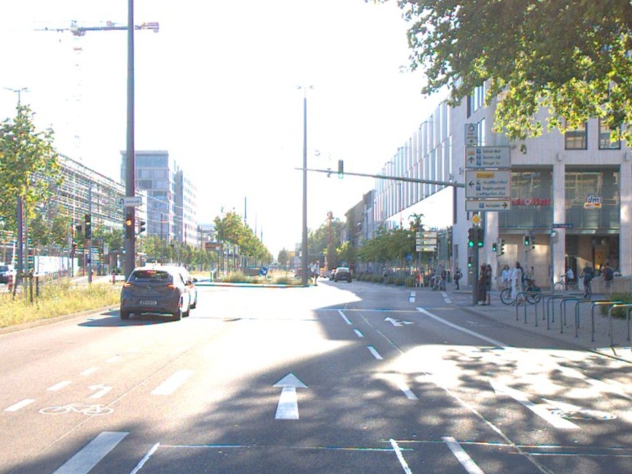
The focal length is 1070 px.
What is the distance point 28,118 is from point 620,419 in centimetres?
2436

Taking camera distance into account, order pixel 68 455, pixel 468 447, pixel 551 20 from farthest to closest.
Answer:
pixel 551 20 → pixel 468 447 → pixel 68 455

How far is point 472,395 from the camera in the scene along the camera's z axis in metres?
13.7

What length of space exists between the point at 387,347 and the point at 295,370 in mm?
5652

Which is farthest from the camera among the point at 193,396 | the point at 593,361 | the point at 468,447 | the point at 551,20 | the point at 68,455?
the point at 551,20

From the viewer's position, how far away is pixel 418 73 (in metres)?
25.7

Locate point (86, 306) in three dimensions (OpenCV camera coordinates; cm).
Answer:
(-715, 207, 3353)

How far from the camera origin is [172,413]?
1150 centimetres

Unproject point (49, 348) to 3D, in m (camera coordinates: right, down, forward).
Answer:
(-4.93, 1.96, 19.86)

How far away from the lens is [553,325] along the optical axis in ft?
102

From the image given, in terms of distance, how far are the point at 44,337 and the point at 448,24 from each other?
11.2 meters

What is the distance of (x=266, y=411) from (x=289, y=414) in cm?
31

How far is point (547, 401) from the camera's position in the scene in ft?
44.2

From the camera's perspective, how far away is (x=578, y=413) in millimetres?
12387

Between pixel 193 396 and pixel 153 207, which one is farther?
pixel 153 207

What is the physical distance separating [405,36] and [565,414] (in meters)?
14.4

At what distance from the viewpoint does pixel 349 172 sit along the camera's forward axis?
159 ft

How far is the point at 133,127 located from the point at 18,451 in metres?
39.8

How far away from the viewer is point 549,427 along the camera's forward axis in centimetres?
1102

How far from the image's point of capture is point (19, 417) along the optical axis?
11039mm

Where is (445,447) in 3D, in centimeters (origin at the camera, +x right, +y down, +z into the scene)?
(116, 180, 957)

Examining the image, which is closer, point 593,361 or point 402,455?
point 402,455

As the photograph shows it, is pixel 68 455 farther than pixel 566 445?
No
